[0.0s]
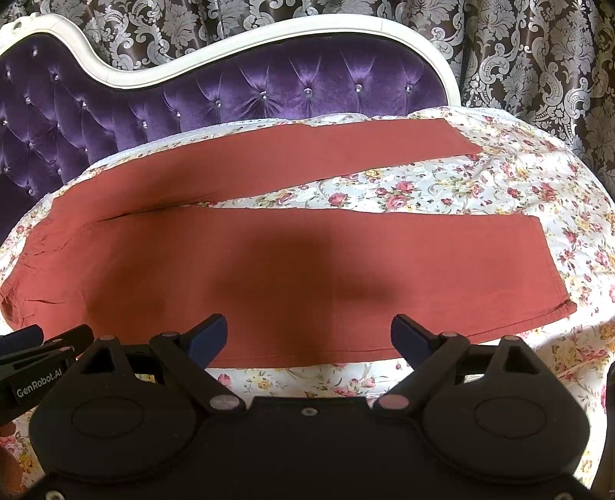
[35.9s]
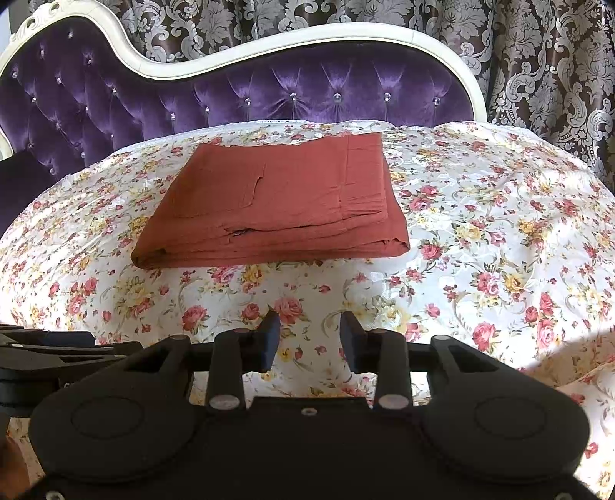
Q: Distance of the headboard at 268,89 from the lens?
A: About 49.9 cm.
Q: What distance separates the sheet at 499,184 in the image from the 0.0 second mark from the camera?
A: Maybe 33.4 cm.
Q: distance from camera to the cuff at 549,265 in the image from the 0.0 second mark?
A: 23.8 cm from the camera.
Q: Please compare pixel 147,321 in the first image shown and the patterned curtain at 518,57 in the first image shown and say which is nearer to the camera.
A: Pixel 147,321 in the first image shown is closest.
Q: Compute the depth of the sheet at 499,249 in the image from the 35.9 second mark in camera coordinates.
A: 25.7 cm.
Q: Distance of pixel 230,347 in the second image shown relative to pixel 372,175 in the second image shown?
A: About 25.6 cm.
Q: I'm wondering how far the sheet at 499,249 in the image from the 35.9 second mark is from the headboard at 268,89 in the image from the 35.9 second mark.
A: It comes to 49.2 cm.
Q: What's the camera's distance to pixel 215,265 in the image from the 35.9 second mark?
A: It's about 27.7 cm away.
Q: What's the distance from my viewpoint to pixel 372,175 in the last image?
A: Close to 29.5 cm.
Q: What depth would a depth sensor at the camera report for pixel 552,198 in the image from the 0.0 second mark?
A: The camera is 30.8 cm from pixel 552,198 in the image from the 0.0 second mark.
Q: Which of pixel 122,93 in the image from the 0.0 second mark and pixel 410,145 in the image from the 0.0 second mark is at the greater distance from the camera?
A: Pixel 122,93 in the image from the 0.0 second mark.
